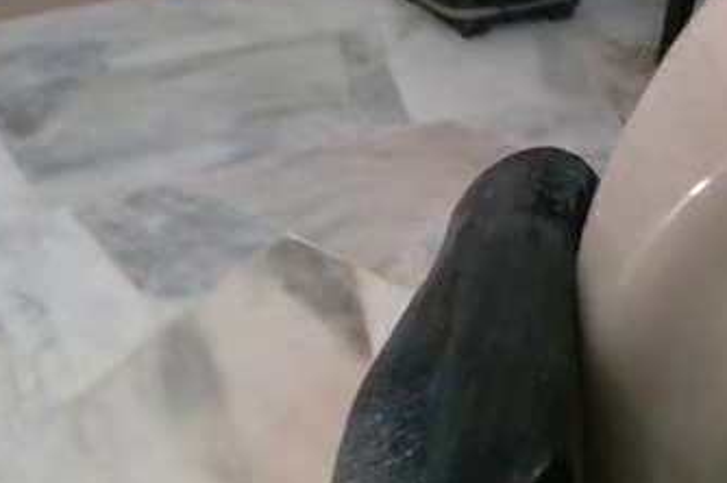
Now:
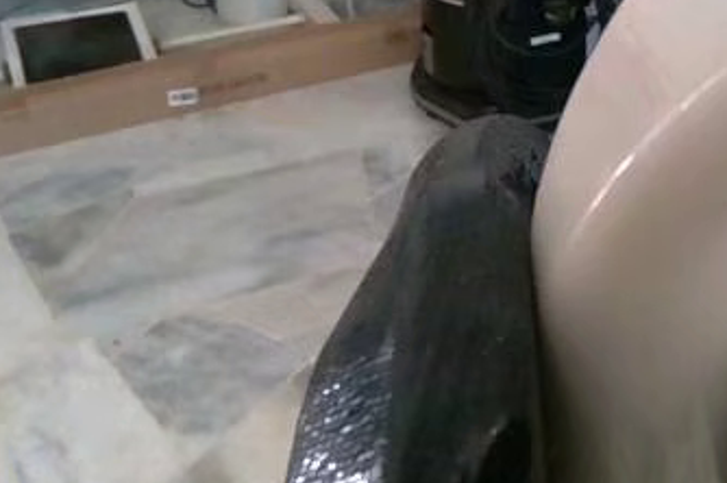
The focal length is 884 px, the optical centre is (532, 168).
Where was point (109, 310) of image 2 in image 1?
[85, 179]
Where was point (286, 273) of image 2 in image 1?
[260, 149]
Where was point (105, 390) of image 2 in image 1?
[82, 255]
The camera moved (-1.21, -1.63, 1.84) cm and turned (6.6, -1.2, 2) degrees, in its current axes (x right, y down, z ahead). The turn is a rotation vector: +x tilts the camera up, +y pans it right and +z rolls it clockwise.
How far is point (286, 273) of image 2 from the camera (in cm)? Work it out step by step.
Match in image 1: (260, 149)
Lens distortion: small
Without the rotation = (260, 149) rotated by (-6.6, 1.2, -2) degrees = (280, 260)
Shift in y = 260 - 273 = -13 px
Pixels from centre = 260 - 168 = 92 px
Depth = (focal length × move down - pixels from centre × move ahead) / shift = (884 × (-1.63) - 92 × 1.84) / (-13) = (-1440.92 - 169.28) / (-13) = -1610.2 / (-13) = 123.9 cm
